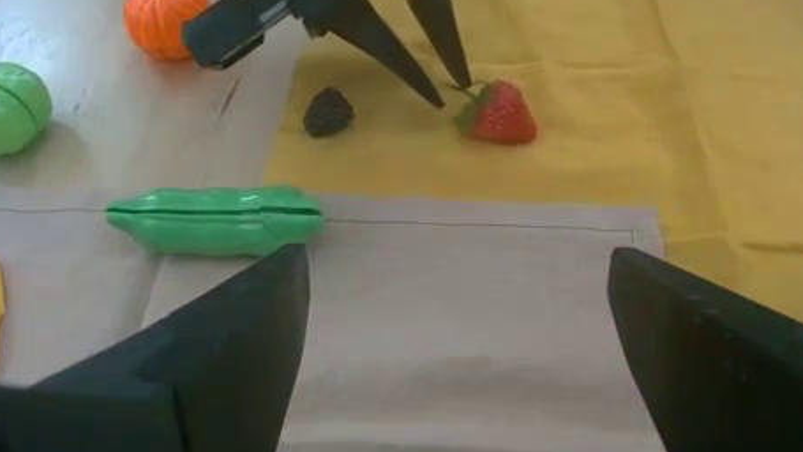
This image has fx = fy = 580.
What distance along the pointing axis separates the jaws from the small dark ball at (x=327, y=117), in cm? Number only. 20.0
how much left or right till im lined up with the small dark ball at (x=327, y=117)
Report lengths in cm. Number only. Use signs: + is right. -4.9
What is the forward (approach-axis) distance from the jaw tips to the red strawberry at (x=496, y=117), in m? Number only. 0.187
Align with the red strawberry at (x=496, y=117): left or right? right
